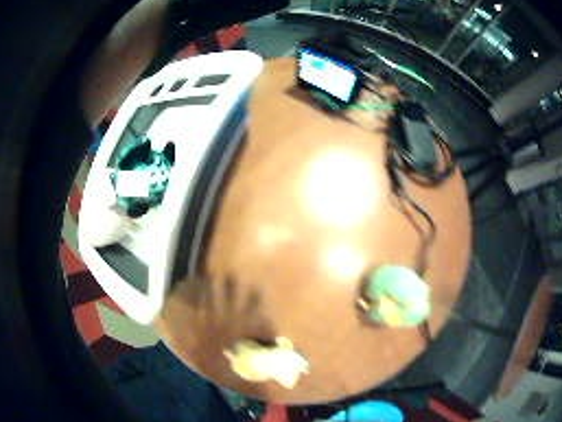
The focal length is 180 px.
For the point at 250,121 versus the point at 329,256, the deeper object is the point at 250,121.
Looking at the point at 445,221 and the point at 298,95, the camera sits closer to the point at 445,221.
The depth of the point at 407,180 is 247 mm.
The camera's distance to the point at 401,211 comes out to 236 mm.
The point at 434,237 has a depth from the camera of 215 mm.
